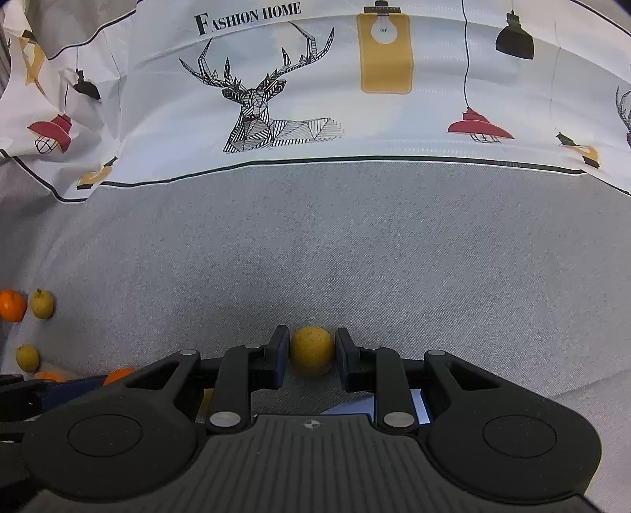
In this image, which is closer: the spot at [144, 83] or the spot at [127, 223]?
the spot at [127, 223]

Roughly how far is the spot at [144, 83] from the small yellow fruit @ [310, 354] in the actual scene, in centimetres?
41.2 cm

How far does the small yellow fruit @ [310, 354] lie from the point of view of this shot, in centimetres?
13.0 cm

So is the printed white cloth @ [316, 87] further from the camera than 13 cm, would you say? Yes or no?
yes

